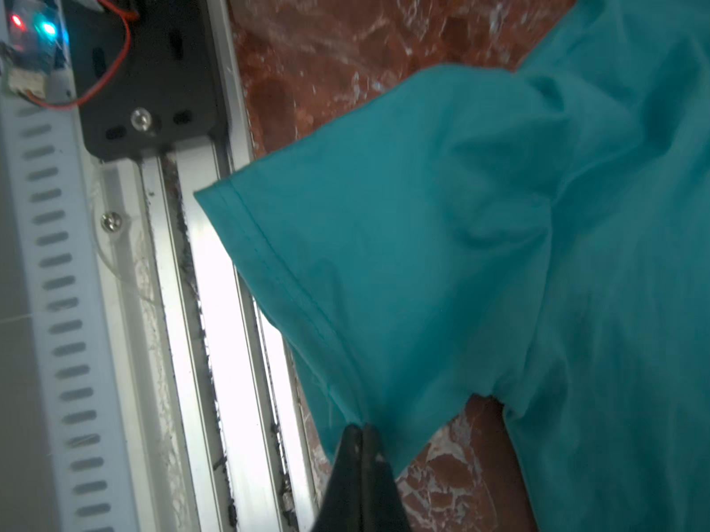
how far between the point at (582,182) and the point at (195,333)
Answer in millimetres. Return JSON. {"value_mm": 206}
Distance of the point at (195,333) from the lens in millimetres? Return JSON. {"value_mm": 157}
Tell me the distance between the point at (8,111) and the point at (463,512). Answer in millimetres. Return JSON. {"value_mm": 307}
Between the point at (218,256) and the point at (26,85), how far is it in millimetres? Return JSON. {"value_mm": 123}
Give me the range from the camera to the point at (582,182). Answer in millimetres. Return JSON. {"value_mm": 144}
